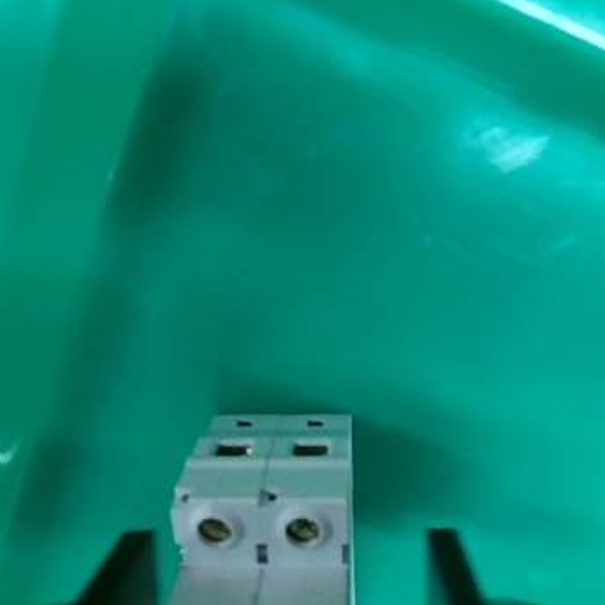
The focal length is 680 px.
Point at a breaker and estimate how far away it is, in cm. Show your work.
Location: (262, 574)
Opposite edges: (180, 571), (350, 571)
Apparent span = 350 - 180 = 170 px
Physical span ~ 3.4 cm
Distance from the camera = focal length * physical span / apparent span = 680 * 3.4 / 170 = 13.6 cm
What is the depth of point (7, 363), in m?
0.159
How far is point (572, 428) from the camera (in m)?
0.172
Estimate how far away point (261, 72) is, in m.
0.150
